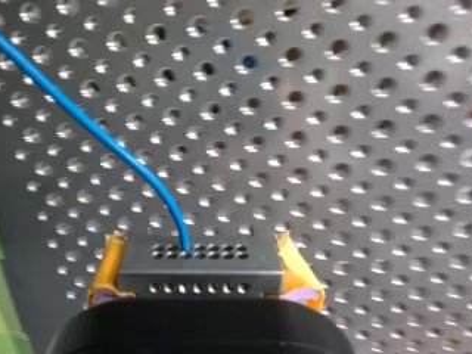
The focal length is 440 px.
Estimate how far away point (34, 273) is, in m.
0.29
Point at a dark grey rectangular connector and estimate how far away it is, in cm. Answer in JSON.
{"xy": [230, 267], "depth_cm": 11.1}
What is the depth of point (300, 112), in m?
0.22
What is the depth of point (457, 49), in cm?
19.3
